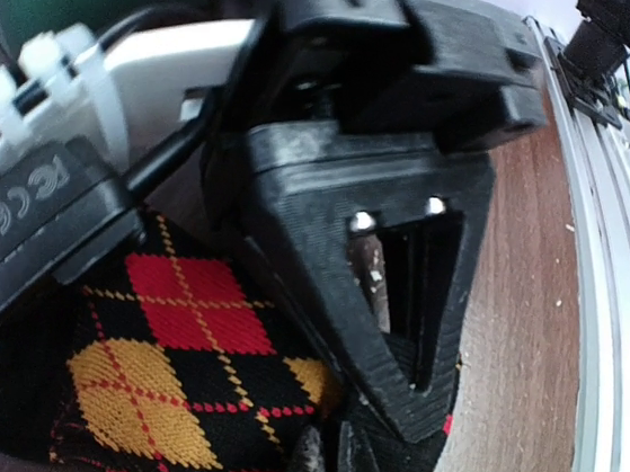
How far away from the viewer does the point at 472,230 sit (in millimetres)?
93

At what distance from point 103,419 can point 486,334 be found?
5.32 inches

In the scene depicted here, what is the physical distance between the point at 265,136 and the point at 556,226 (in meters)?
0.181

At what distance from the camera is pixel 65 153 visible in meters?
0.058

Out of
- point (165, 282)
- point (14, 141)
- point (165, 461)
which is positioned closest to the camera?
point (14, 141)

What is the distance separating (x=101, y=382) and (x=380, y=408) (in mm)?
74

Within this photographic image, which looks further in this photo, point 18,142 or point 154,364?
point 154,364

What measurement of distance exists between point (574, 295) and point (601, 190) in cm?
11.3

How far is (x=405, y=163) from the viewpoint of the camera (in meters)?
0.083

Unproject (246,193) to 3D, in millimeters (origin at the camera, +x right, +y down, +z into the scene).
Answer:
(-14, -9, 77)

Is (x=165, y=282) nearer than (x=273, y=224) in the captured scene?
No

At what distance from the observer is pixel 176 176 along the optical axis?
154 mm

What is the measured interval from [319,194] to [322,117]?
0.055 feet

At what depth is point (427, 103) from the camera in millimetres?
70

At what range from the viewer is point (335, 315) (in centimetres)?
8.0

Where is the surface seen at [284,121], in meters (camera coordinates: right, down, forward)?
(-0.007, -0.024, 0.078)

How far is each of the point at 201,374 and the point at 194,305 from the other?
0.021 metres

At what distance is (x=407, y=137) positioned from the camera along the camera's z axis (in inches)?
3.31

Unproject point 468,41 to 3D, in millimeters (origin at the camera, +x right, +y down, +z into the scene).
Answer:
(27, -36, 59)

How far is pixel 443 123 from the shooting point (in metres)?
0.083

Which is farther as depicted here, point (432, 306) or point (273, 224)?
point (432, 306)

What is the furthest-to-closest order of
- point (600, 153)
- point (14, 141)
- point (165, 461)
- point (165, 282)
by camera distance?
point (600, 153)
point (165, 282)
point (165, 461)
point (14, 141)

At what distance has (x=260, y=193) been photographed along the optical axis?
0.234 feet
